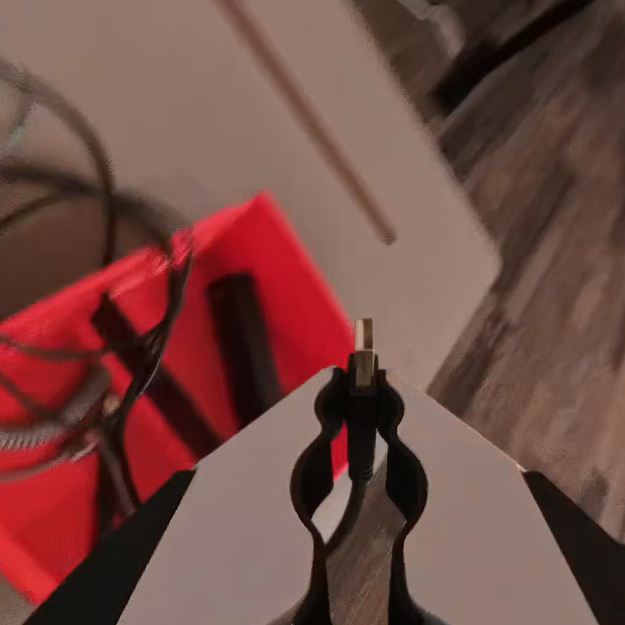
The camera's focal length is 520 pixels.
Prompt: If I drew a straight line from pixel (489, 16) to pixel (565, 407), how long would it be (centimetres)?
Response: Estimated: 162.0cm.

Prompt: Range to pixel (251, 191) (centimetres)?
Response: Roughly 55.3cm.

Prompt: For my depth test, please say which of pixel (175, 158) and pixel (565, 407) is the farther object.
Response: Looks like pixel (565, 407).

